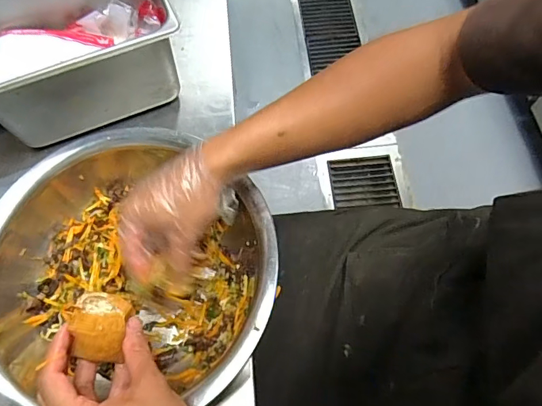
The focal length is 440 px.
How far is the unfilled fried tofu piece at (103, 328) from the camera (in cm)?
34.6
